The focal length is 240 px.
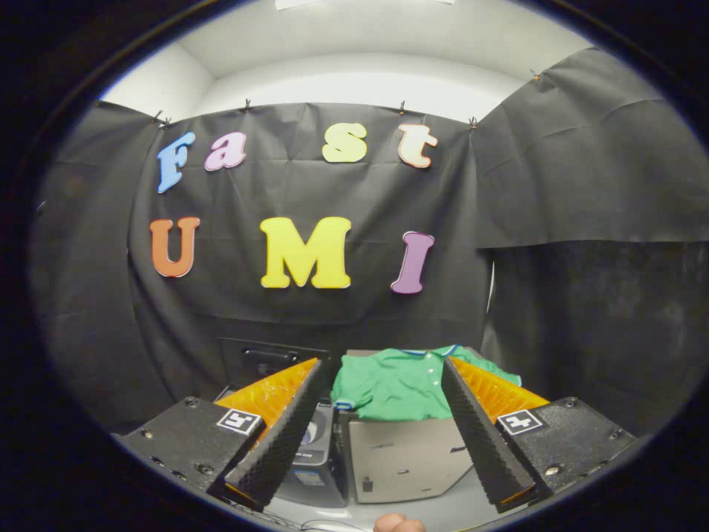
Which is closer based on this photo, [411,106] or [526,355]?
[526,355]

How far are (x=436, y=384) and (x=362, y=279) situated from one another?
0.59m

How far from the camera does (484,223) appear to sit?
0.85 metres

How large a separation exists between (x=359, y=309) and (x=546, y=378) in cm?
76.3

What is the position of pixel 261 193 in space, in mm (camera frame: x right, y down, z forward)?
(-397, -345, 901)

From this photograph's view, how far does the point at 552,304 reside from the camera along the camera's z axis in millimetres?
504

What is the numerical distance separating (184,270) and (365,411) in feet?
3.42

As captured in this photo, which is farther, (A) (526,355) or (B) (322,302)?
(B) (322,302)

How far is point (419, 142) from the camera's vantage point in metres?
0.91

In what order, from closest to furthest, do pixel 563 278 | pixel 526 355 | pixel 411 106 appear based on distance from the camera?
pixel 563 278 < pixel 526 355 < pixel 411 106

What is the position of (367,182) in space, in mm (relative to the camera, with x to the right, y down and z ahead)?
(44, -392, 915)

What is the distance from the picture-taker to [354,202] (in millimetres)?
920

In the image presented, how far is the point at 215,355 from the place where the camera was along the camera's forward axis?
3.075 feet

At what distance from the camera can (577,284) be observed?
0.41 metres

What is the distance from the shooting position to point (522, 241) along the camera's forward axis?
617 millimetres

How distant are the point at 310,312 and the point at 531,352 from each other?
33.17 inches

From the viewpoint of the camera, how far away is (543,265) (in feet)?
1.82

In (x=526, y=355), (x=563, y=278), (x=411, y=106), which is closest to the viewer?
(x=563, y=278)

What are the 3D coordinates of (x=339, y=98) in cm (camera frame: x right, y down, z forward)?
(-11.2, -92.2, 86.4)

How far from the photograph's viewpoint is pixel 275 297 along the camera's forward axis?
934 mm

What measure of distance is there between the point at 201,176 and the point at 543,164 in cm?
139.1

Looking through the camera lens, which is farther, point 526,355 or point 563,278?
point 526,355

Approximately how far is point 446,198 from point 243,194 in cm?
87.5
